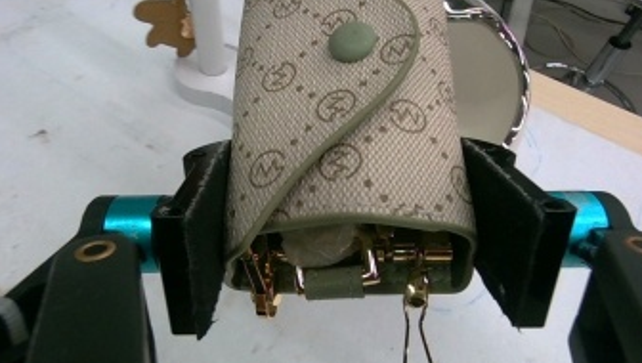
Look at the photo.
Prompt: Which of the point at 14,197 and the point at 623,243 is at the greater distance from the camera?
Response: the point at 14,197

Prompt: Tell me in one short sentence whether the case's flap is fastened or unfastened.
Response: The flap is fastened shut.

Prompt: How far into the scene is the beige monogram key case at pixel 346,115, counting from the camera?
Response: about 0.083 meters

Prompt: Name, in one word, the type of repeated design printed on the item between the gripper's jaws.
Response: Monogram

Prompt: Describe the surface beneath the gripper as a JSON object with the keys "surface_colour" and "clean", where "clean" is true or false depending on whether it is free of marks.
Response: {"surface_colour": "white", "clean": false}

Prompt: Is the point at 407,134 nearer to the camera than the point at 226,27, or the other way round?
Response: the point at 407,134

